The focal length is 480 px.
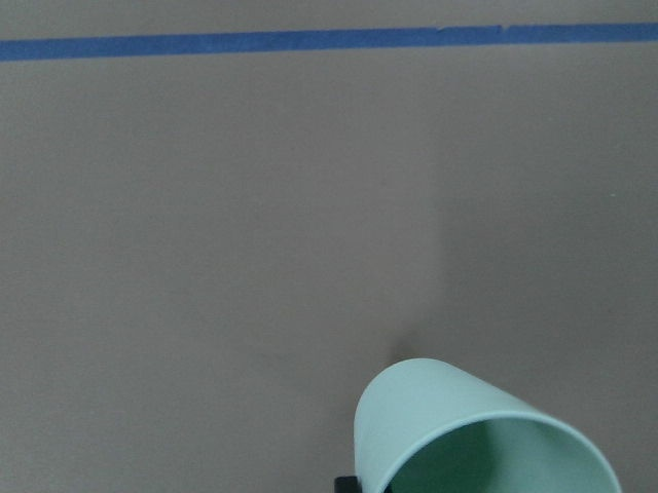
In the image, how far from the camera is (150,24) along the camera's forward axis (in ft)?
0.74

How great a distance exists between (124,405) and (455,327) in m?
0.16

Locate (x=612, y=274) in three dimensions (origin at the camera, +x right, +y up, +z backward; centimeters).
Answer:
(14.1, -1.3, -23.7)

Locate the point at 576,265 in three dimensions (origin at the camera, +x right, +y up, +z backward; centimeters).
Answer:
(12.3, -0.8, -23.6)

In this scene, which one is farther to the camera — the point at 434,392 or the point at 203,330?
the point at 203,330

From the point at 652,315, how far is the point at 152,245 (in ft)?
0.81

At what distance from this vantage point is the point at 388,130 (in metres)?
0.23

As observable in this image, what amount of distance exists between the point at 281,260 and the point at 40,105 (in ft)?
0.44

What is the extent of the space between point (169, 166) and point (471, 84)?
152 mm

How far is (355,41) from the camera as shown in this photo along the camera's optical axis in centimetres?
23.1

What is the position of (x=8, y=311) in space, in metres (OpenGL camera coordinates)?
(-0.150, -0.030, -0.223)

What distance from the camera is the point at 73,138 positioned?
225mm

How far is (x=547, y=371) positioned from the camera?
0.24 metres

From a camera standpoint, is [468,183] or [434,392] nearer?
[434,392]

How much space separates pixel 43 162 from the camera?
22.4 cm

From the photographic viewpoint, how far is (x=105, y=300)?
8.86 inches

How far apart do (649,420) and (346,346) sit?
0.16m

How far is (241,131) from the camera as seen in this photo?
0.23 metres

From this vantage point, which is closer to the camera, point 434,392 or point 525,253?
point 434,392

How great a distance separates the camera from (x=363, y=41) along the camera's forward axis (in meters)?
0.23

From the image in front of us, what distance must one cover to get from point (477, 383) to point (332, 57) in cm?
16.2
